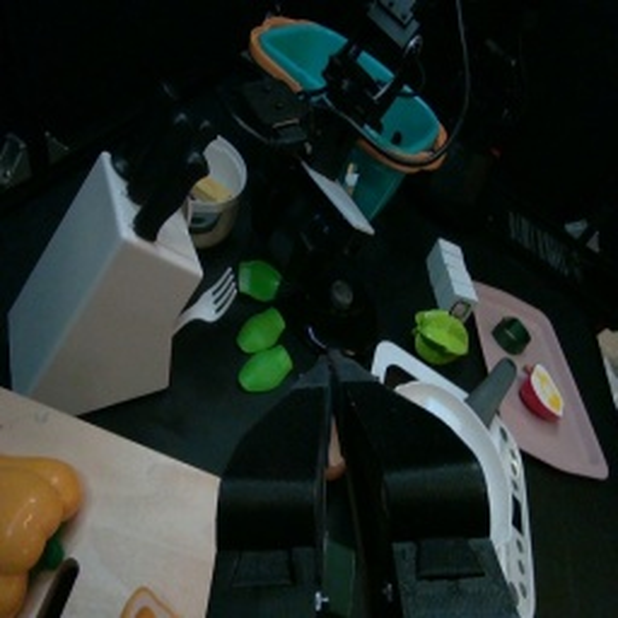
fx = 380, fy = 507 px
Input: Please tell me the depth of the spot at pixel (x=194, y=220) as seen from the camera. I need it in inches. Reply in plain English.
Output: The depth is 15 inches.
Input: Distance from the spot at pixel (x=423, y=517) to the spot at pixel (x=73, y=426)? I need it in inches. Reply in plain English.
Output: 7 inches or so.
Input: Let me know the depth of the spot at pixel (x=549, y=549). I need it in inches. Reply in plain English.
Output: Somewhere near 15 inches.
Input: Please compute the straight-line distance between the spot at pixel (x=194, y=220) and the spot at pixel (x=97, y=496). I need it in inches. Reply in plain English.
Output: My estimate is 10 inches.
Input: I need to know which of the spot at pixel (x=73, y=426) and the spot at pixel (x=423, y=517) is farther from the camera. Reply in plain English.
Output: The spot at pixel (x=73, y=426) is deeper.
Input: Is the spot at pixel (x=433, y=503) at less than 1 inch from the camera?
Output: no
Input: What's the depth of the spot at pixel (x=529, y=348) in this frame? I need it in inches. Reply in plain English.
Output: Close to 22 inches.
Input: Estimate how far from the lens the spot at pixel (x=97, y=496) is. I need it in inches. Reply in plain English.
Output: Roughly 6 inches from the viewpoint.
